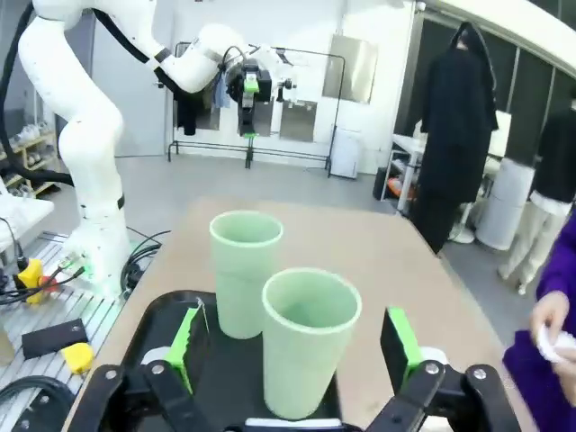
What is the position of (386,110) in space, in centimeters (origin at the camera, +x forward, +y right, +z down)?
(390.6, 119.6, -146.7)

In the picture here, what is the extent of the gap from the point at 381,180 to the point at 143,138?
9.649ft

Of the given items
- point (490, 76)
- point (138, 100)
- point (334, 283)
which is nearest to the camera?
point (334, 283)

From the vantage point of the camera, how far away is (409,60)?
3610 millimetres

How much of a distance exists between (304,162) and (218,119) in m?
1.219

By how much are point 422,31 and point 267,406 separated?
4.434m

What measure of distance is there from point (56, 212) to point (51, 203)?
6.290ft

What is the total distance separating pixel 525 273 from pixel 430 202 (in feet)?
3.369

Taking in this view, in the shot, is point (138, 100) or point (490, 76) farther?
point (138, 100)

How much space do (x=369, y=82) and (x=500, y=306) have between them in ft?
9.814

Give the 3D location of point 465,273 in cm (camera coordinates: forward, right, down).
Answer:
(232.3, 136.3, 38.3)

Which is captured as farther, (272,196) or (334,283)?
(272,196)

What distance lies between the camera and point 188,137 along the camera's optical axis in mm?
3850

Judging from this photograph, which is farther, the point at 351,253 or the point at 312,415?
the point at 351,253

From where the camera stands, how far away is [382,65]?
11.937ft

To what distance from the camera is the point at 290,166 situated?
4.088 metres

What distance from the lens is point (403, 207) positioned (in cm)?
294.3

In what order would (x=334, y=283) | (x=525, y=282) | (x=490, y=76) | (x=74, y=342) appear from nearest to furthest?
(x=334, y=283) < (x=74, y=342) < (x=490, y=76) < (x=525, y=282)

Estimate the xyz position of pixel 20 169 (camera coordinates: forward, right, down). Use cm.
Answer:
(53.9, -60.8, -12.3)

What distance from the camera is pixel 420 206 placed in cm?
224.6

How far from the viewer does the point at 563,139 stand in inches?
64.67

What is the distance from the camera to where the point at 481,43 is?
1618 mm

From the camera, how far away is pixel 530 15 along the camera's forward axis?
2923 mm
